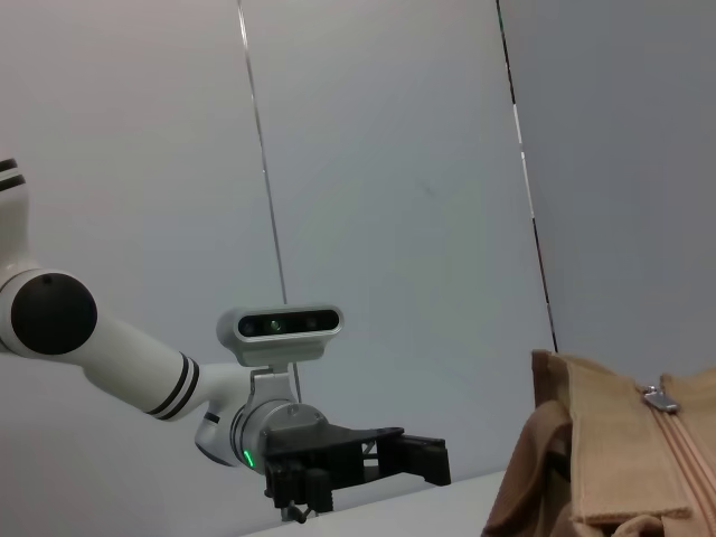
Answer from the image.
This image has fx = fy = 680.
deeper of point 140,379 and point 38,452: point 38,452
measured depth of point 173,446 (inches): 34.2
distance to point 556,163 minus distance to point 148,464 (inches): 6.3
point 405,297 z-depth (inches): 39.9
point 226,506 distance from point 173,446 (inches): 4.1
